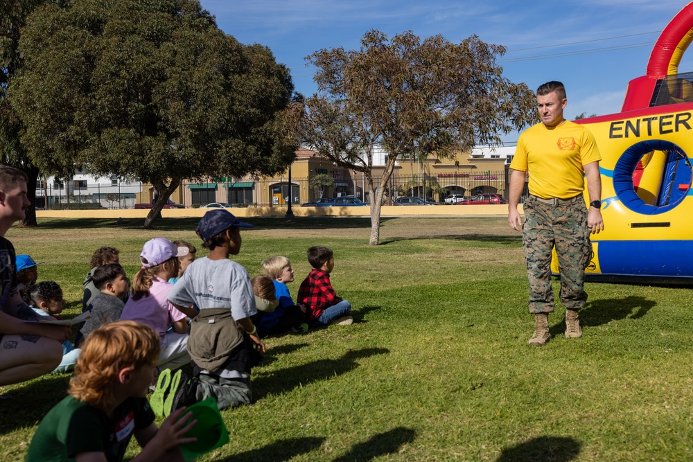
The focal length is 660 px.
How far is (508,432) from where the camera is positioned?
3.61m

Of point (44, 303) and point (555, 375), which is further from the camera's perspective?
point (44, 303)

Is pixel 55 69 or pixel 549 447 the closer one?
pixel 549 447

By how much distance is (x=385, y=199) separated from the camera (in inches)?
2243

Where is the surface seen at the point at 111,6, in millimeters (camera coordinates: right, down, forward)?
(-10242, -9775, 28562)

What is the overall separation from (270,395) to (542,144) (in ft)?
10.2

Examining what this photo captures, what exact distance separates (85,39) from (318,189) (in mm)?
36105

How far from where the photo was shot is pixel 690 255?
791 cm

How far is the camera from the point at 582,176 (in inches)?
225

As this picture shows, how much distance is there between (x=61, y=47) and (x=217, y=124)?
6951 mm

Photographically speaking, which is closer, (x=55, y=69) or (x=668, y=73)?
(x=668, y=73)

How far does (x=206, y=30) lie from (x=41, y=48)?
278 inches

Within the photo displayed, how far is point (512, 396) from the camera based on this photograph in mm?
4188

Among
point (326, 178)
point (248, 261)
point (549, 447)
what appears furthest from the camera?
point (326, 178)

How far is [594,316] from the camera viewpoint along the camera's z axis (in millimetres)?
6863

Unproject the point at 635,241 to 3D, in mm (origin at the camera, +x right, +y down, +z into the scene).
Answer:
(3673, 132, 8328)

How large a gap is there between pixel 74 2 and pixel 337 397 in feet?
96.5

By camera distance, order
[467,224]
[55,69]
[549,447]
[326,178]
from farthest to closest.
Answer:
[326,178]
[467,224]
[55,69]
[549,447]

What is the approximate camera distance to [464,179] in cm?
6600

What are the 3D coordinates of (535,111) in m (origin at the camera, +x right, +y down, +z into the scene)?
(5.27, -3.33, 18.31)

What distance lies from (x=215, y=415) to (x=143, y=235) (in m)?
22.7

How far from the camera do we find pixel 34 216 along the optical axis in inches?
1293

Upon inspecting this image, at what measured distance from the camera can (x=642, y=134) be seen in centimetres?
816
